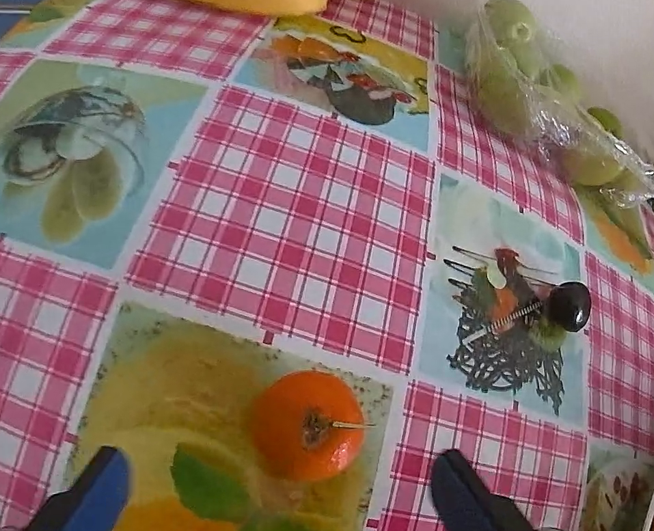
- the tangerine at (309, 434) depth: 11.9 centimeters
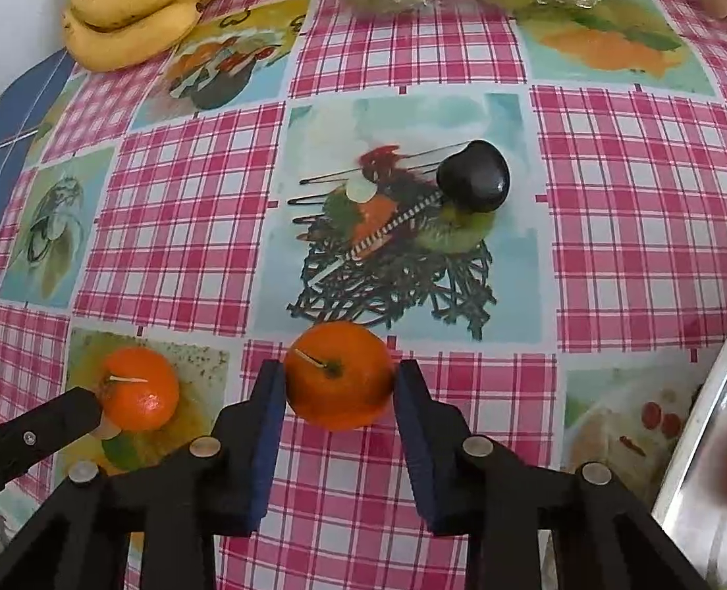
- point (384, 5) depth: 18.5 centimeters
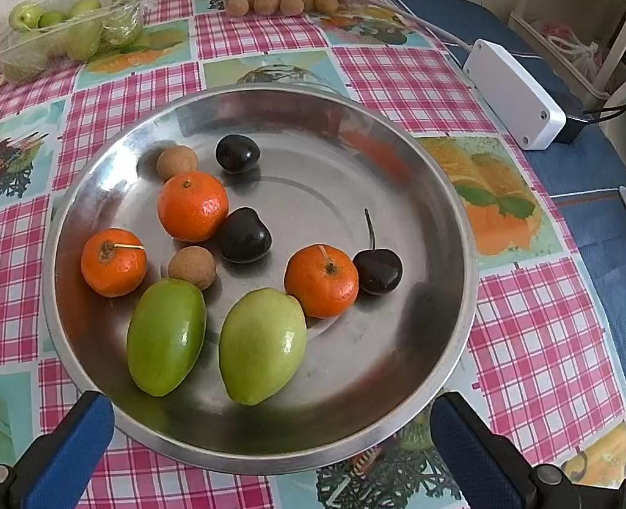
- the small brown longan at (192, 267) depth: 18.4 centimeters
